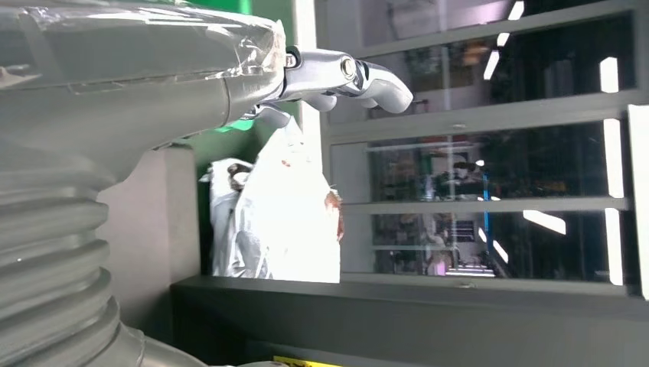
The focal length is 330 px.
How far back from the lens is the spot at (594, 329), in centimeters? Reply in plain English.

From the lens, the spot at (594, 329) is about 20 cm away.

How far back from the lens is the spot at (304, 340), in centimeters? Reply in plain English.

From the lens, the spot at (304, 340) is about 27 cm away.

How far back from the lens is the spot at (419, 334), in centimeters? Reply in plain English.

From the lens, the spot at (419, 334) is about 24 cm away.

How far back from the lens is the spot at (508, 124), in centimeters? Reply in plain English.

From the lens, the spot at (508, 124) is about 199 cm away.

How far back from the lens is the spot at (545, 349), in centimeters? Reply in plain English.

From the lens, the spot at (545, 349) is about 21 cm away.

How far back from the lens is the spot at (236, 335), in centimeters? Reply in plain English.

From the lens, the spot at (236, 335) is about 30 cm away.

